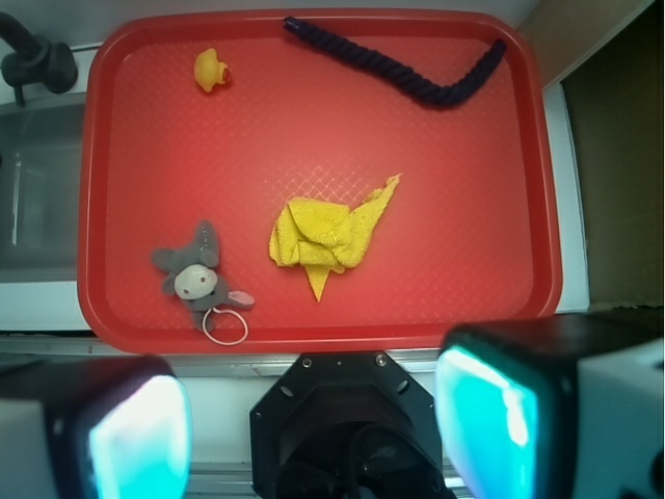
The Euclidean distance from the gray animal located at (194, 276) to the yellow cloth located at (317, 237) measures 10.4 cm.
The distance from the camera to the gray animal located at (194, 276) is 27.6 cm.
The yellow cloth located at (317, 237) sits 28.4 cm from the camera.
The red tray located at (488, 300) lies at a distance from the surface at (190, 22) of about 37.2 cm.
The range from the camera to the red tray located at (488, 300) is 30.3 cm.
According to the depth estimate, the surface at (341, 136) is 31.3 cm from the camera.
